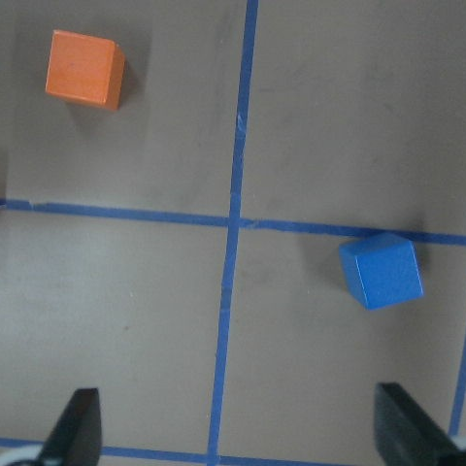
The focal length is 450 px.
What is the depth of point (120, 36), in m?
0.39
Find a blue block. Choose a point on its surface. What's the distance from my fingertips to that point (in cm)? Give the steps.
Where the fingertips would meet: pixel (235, 398), depth ≈ 16.0 cm
Blue block: pixel (381, 270), depth ≈ 37.0 cm
Forward = object depth - fingertip depth = 37.0 - 16.0 = 21.0 cm
Right of the fingertips ≈ 13.4 cm
Down from the fingertips ≈ -2.7 cm
Distance = √(forward² + right² + down²) = √(21.0² + 13.4² + (-2.7)²) = 25.1 cm
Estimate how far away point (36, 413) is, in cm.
44.4
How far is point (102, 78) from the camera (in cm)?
35.3
